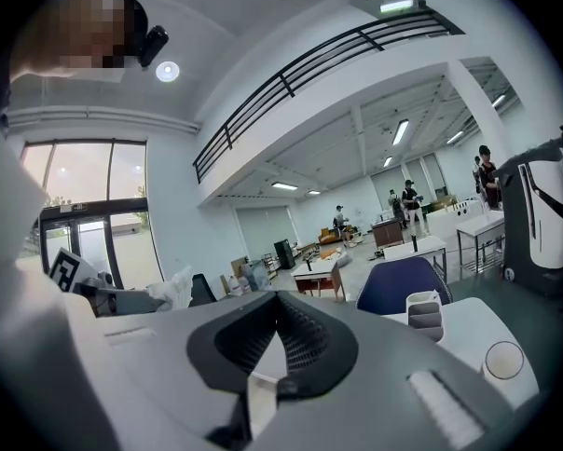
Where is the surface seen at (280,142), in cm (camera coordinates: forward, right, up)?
(185.2, -1.6, 120.9)

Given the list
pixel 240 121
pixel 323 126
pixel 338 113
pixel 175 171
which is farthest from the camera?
pixel 175 171

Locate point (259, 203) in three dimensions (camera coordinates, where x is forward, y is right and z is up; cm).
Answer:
(523.7, -82.9, 83.2)

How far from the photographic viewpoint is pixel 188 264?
2.81 meters

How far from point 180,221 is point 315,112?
3.43 m

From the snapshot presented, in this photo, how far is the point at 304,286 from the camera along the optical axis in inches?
81.63

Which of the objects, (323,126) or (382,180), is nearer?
(323,126)

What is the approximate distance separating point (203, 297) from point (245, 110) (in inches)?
122.92

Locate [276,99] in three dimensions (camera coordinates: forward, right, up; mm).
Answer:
(1852, -75, 2095)

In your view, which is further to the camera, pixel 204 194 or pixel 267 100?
pixel 204 194

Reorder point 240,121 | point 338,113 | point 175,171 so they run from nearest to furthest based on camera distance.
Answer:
point 338,113 < point 240,121 < point 175,171

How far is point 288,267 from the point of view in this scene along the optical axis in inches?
190.14

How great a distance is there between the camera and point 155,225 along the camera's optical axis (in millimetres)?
2432

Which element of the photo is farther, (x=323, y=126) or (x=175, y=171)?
(x=175, y=171)

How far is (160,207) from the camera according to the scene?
2589 mm

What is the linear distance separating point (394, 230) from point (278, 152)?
11.485 ft

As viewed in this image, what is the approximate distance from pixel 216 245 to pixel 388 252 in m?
3.64

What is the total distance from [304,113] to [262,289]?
3.76 meters

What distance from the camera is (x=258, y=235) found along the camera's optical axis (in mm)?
4858

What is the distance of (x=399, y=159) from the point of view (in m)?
3.98

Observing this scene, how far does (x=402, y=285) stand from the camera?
0.52 metres

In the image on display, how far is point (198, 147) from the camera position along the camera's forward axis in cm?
346.6

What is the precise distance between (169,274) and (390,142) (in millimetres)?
6333
